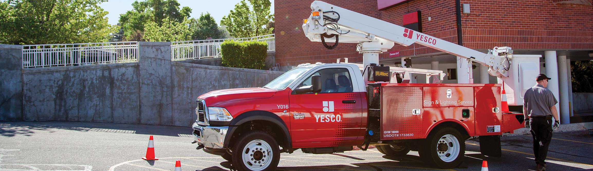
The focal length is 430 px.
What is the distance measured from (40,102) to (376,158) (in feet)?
42.2

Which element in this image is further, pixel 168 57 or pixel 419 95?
pixel 168 57

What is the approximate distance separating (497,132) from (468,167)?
104 cm

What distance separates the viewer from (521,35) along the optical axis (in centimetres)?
1484

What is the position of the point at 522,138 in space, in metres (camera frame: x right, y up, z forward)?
(6.66, -1.57, 12.86)

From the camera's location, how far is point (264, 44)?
745 inches

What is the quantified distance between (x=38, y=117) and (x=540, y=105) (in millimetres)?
15927

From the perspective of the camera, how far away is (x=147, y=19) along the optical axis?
67404 mm

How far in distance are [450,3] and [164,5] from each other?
6385 centimetres

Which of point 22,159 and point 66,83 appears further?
point 66,83

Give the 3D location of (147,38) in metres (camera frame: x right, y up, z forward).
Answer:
(-15.82, 5.02, 45.54)

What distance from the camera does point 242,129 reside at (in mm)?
7083

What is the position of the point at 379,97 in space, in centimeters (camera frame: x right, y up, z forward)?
(146, -21, 767)

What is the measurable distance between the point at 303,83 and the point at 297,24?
12.6m

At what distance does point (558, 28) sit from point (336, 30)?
10.8 metres

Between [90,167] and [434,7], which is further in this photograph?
[434,7]

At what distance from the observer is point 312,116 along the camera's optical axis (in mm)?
7236

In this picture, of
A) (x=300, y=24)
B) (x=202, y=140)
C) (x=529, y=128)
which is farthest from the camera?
(x=300, y=24)

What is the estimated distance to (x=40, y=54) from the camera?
16.2 metres

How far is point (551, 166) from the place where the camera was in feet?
27.5

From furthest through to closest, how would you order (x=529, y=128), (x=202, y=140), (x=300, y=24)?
(x=300, y=24), (x=529, y=128), (x=202, y=140)

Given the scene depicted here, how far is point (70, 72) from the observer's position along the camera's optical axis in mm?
15976

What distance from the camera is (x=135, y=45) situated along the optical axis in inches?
672
